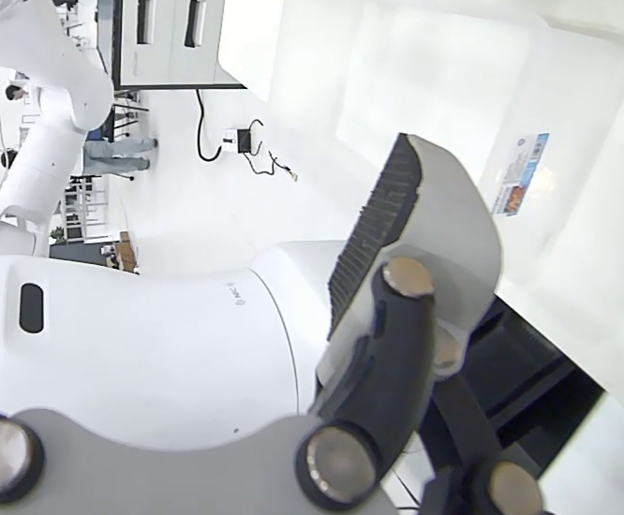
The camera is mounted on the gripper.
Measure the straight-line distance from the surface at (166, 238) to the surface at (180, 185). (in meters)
0.63
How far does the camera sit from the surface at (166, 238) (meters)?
3.74
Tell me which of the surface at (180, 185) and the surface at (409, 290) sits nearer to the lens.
surface at (409, 290)
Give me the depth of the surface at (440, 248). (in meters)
0.09
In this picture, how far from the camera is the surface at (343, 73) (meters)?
0.56
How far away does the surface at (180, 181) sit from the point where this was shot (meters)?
3.29
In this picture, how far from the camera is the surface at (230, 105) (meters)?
2.36
